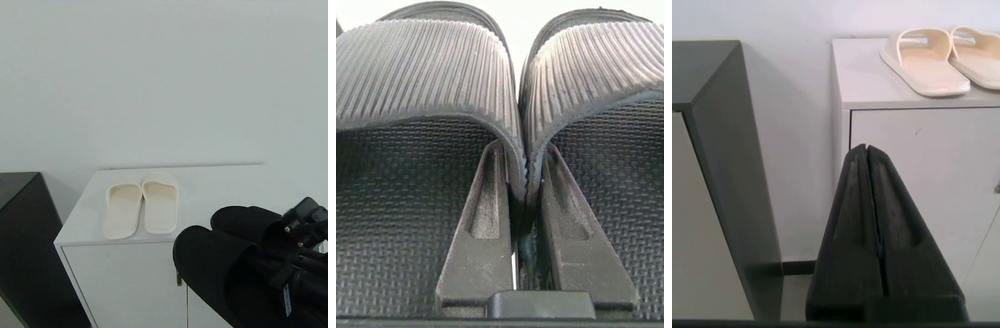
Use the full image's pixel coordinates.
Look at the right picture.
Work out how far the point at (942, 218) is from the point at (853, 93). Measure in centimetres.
Estimated: 21.4 cm.
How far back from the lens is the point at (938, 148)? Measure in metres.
It's about 0.323 m away.
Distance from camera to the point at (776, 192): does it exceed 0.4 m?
yes
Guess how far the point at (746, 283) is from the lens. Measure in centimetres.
It's roughly 47.0 cm from the lens.
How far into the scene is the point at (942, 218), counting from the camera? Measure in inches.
Depth: 15.7 in.
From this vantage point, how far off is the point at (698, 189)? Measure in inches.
Maybe 13.3 in.
